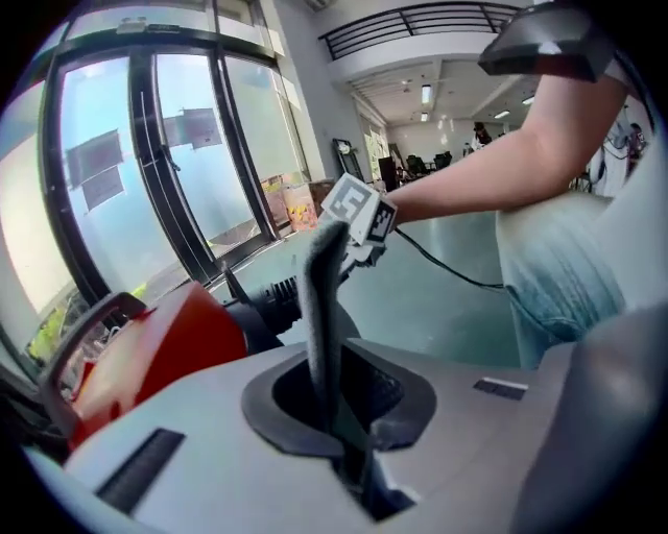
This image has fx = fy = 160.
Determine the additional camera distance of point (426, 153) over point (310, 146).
Depth difference is 2358mm.
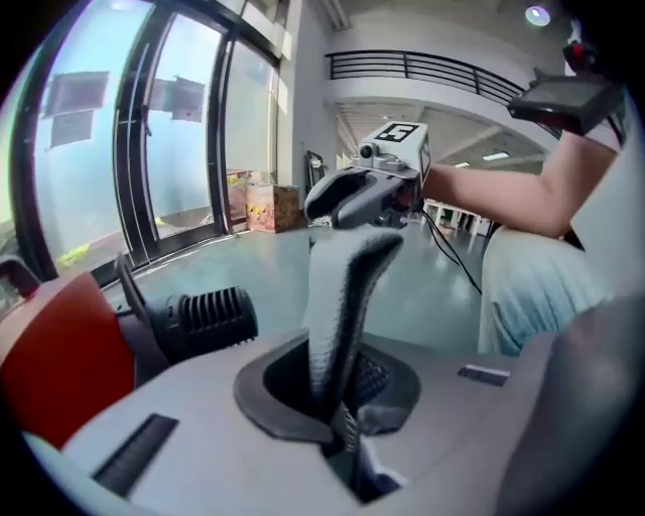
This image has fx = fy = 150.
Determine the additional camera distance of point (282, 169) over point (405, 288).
Depth difference is 1195mm.
